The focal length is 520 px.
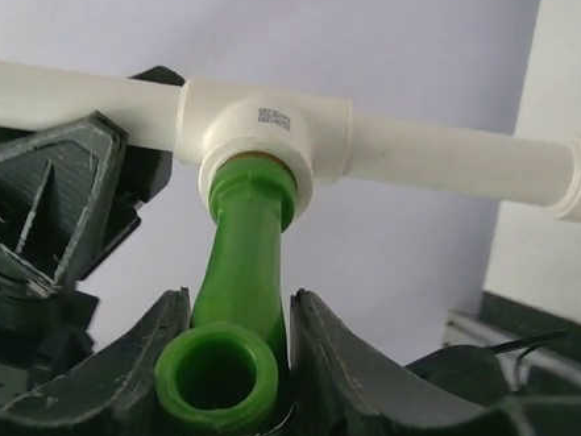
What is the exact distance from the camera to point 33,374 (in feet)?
1.040

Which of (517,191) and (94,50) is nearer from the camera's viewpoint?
(517,191)

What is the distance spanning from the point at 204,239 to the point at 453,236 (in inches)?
12.92

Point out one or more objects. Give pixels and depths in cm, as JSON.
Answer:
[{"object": "green faucet", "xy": [241, 253], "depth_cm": 12.7}, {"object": "tee fitting", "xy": [254, 141], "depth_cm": 16.7}]

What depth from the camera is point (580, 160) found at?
20.5cm

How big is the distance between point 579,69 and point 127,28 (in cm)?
51.1

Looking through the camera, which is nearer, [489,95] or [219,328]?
[219,328]

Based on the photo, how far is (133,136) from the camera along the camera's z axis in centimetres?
19.0

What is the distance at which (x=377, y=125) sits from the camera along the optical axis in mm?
200

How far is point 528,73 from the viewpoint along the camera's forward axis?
2.039 ft

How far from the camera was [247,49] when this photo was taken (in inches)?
26.16

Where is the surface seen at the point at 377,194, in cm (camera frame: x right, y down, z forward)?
(11.3, -3.0, 68.6)

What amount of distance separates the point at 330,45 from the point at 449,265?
1.075ft

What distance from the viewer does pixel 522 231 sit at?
1.866 ft

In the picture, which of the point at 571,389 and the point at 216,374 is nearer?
the point at 216,374

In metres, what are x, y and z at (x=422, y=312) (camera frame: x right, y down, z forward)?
(0.175, 0.128, 0.699)

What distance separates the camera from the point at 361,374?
3.29 inches

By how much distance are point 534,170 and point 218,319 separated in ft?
0.497
